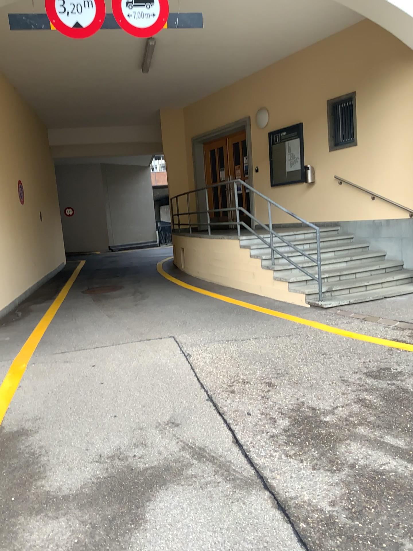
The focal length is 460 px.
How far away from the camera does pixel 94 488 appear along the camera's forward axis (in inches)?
103

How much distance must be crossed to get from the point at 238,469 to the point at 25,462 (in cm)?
137

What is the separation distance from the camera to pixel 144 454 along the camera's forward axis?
2928 millimetres

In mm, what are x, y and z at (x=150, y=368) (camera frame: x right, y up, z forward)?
(-529, -947, 4398)

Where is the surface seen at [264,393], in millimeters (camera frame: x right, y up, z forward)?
(472, -994, 3656)

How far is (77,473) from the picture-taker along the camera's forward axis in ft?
9.12

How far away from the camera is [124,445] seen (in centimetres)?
305

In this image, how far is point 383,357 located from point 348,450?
1.70 meters

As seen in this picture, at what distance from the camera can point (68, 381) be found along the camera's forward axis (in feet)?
13.8

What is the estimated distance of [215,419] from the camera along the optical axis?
330 centimetres

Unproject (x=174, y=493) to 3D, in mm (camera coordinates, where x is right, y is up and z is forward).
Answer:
(-173, -1233, 2527)

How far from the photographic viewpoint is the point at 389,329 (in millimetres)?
4973

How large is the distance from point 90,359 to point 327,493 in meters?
2.95

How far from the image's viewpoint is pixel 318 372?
4.02 meters

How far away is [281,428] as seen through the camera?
310 centimetres
